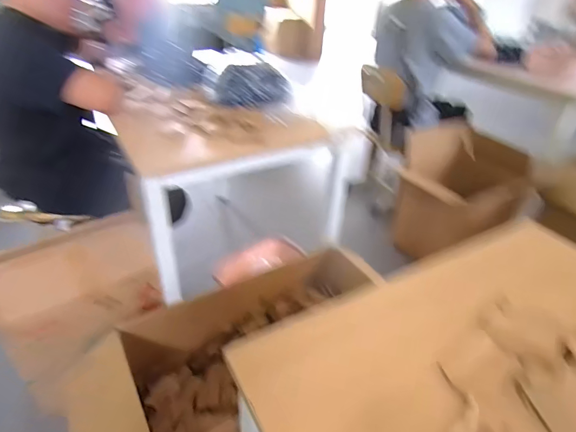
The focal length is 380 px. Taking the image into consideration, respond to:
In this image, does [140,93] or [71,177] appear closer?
[140,93]

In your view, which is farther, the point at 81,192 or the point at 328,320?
the point at 81,192

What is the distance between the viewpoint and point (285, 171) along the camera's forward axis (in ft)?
7.251

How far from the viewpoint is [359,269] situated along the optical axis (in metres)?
1.180

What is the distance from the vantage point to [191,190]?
200.3cm

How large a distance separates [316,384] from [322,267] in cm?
83.5

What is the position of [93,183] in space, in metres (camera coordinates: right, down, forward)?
(-0.746, -0.126, 1.444)

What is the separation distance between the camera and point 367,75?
1.846 metres

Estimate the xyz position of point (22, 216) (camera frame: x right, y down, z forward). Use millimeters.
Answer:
(-934, 3, 1324)

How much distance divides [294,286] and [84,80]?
0.872m

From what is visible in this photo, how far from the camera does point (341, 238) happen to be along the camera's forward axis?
2036mm

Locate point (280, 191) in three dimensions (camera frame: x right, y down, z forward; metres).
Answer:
(-0.043, -0.145, 2.211)

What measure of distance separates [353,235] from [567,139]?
3.374 feet

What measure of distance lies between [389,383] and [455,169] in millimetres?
1494

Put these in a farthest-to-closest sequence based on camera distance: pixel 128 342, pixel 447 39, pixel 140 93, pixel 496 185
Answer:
pixel 447 39
pixel 496 185
pixel 140 93
pixel 128 342

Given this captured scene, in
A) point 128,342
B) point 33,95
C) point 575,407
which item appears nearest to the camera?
point 575,407

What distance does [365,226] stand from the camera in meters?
2.002

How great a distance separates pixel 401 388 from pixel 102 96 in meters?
1.088

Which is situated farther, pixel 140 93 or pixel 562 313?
pixel 140 93

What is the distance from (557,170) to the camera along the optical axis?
1.605 meters

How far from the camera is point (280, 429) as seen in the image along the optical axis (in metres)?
0.371

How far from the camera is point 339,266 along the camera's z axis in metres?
1.213

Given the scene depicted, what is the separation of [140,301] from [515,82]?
5.861 feet
